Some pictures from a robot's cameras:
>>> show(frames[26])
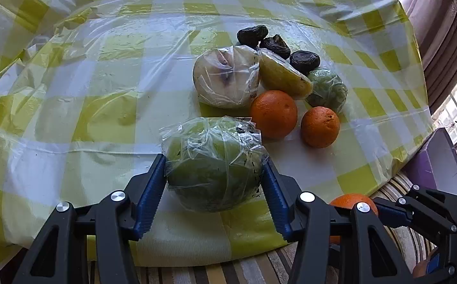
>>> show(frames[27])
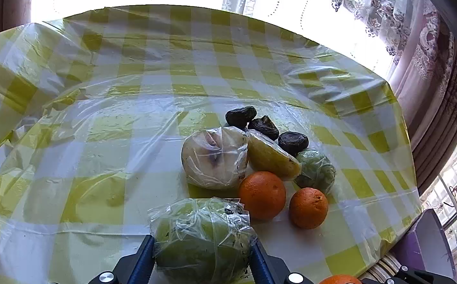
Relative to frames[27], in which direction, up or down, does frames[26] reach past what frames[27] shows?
down
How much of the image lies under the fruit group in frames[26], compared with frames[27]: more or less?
more
